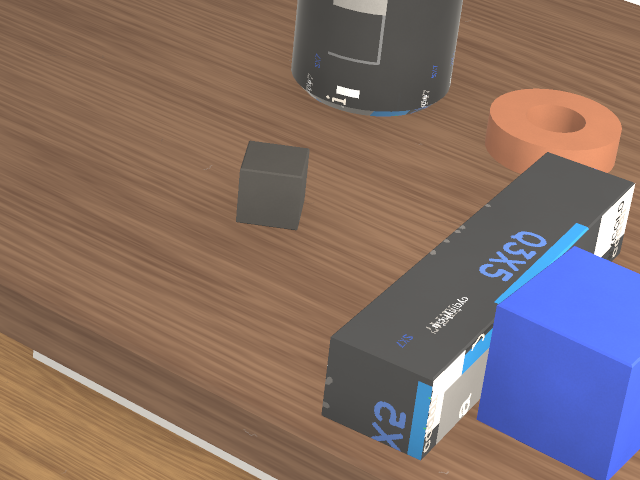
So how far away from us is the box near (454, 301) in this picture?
~0.681 m.
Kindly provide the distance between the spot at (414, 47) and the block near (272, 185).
~0.144 m.
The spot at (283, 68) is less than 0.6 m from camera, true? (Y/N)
N.
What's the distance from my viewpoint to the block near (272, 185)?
~0.783 m.
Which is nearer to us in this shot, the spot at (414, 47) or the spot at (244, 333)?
The spot at (244, 333).
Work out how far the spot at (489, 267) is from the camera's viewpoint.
~0.706 m.
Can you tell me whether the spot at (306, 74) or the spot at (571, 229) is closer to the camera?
The spot at (571, 229).
